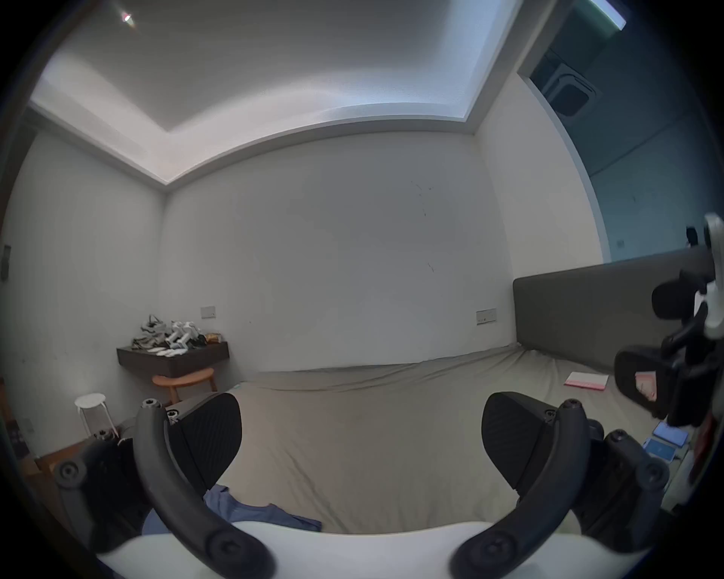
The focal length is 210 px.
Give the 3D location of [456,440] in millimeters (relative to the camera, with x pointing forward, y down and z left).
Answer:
(535, 481, -301)

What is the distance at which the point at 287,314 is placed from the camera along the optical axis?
1.47 metres

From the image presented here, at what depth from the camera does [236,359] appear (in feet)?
4.85

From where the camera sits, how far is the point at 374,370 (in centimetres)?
133.0

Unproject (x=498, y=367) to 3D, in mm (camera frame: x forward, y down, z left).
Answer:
(1023, 444, -786)

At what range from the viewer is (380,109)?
140.2 centimetres

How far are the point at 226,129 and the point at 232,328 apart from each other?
6.453 feet

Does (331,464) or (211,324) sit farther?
(211,324)

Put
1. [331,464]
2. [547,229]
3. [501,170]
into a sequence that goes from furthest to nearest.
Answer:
[501,170] → [547,229] → [331,464]

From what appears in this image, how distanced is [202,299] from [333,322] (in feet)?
3.86

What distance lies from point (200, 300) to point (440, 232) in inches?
79.70

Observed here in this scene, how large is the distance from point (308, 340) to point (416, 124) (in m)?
1.94

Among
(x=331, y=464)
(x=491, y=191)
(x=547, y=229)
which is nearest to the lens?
(x=331, y=464)

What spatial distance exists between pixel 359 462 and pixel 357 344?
0.95 meters

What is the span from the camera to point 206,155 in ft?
4.81

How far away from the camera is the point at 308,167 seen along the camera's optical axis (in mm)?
1513

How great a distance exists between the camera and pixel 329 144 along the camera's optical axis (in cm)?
151.6

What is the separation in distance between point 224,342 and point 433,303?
1627mm

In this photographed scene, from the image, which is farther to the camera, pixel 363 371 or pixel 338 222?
pixel 338 222

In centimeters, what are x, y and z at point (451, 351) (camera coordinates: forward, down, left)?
(140.5, 44.0, -64.0)

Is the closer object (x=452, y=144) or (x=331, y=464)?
(x=331, y=464)

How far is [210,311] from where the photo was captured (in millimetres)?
1499

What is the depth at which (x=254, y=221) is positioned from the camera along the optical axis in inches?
59.53
